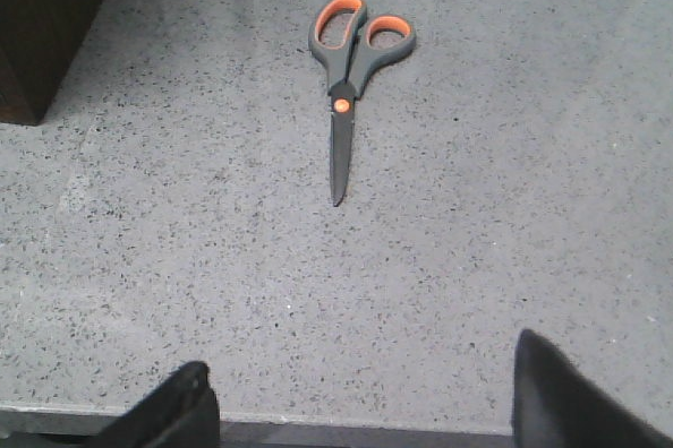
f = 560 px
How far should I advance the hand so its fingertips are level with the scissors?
For the fingertips to be even with the scissors, the arm must advance 326 mm.
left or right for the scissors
Aligning the TCP with the scissors requires a shift to the left.
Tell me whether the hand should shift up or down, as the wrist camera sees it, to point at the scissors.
To be aimed dead at the scissors, I should move in my camera view up.
